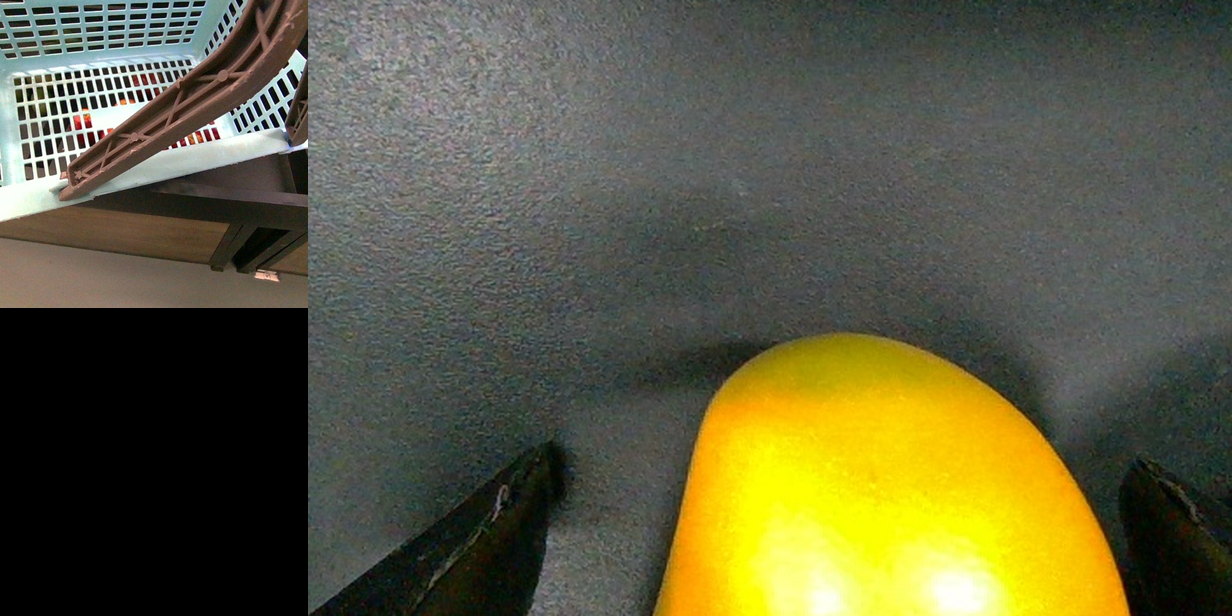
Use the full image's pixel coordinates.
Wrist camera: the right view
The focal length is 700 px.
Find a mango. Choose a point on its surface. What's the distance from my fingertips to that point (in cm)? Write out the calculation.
Where the fingertips would meet: at (832, 480), depth ≈ 10.0 cm
Mango: at (883, 580), depth ≈ 6.5 cm
Ahead = object depth − fingertip depth = 6.5 − 10.0 = -3.5 cm
Right of the fingertips ≈ 0.2 cm
Down from the fingertips ≈ 0.1 cm
Straight-line distance = √(ahead² + right² + down²) = √((-3.5)² + 0.2² + 0.1²) = 3.5 cm
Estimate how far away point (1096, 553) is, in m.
0.07
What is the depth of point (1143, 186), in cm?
10.3
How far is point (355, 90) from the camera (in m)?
0.09
